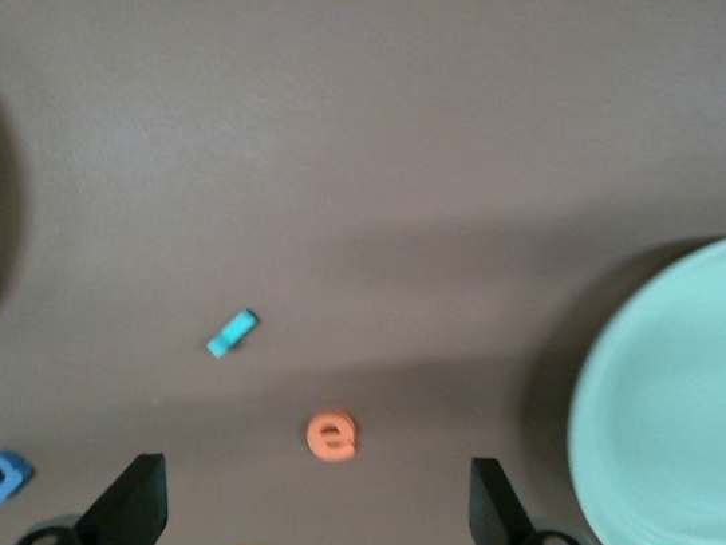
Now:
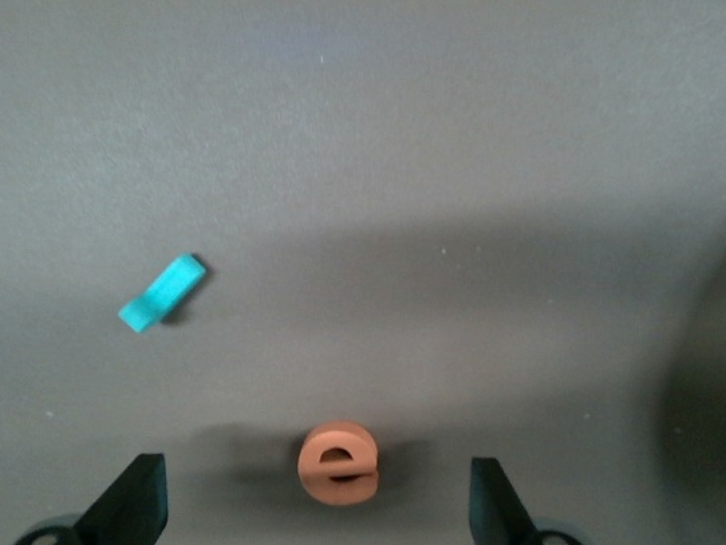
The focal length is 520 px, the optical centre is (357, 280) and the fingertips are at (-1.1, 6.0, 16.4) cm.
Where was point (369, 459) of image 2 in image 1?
[350, 434]
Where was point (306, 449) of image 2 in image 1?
[311, 425]
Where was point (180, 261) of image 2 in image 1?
[241, 315]
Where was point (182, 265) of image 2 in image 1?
[242, 317]
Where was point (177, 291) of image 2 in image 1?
[238, 332]
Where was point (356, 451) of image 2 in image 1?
[342, 429]
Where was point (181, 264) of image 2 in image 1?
[242, 316]
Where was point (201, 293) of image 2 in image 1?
[253, 333]
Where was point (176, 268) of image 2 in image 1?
[238, 319]
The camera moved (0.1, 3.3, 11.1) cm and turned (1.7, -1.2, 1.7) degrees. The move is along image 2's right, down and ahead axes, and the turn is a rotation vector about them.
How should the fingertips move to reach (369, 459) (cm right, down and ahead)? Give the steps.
In image 1: (350, 434)
Lens distortion: small
Corrected for the turn = (350, 434) rotated by (-1.7, 1.2, -1.7) degrees = (366, 451)
Shift in y = 451 - 459 = -8 px, too small to triangulate
Depth ≈ 16.3 cm
Right of the camera = (x - centre x) · depth / focal length = (369 - 357) · 16.3 / 520 = 0.4 cm
Down from the camera = (y - centre y) · depth / focal length = (459 - 280) · 16.3 / 520 = 5.6 cm
From the fingertips = (right, down, depth) - fingertips = (0.4, 5.6, 16.3) - (-1.1, 6.0, 16.4) = (1.5, -0.4, -0.1) cm
Between the fingers? yes
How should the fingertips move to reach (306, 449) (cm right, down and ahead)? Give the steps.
In image 1: (311, 425)
Lens distortion: small, but the point shifts too little to triangulate reliably
Depth ≈ 16.3 cm
Right of the camera = (x - centre x) · depth / focal length = (306 - 357) · 16.3 / 520 = -1.6 cm
Down from the camera = (y - centre y) · depth / focal length = (449 - 280) · 16.3 / 520 = 5.3 cm
From the fingertips = (right, down, depth) - fingertips = (-1.6, 5.3, 16.3) - (-1.1, 6.0, 16.4) = (-0.5, -0.7, -0.1) cm
Between the fingers? yes
